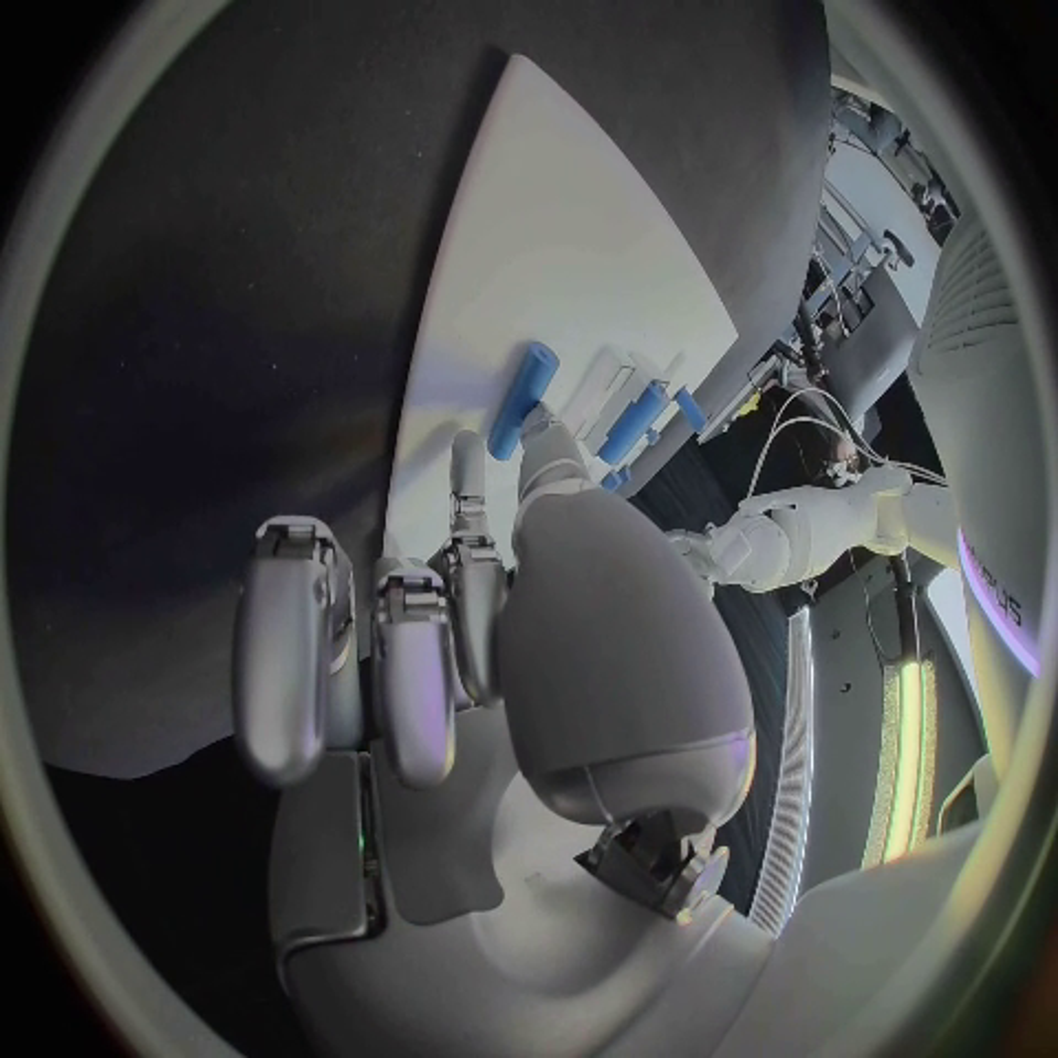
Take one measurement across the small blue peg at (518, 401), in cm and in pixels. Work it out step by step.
Actual size: about 5.2 cm
Edges: (492, 454), (546, 346)
Apparent size = sqrt((546 - 492)^2 + (454 - 346)^2) = 121 px
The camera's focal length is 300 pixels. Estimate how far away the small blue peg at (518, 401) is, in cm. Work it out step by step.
Depth = focal length * actual size / apparent size = 300 * 5.2 / 121 = 12.9 cm
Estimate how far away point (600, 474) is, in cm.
33.0
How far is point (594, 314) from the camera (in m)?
0.123
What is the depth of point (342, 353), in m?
0.073
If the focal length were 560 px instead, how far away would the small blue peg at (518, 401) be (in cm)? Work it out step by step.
Depth = focal length * actual size / apparent size = 560 * 5.2 / 121 = 24.1 cm
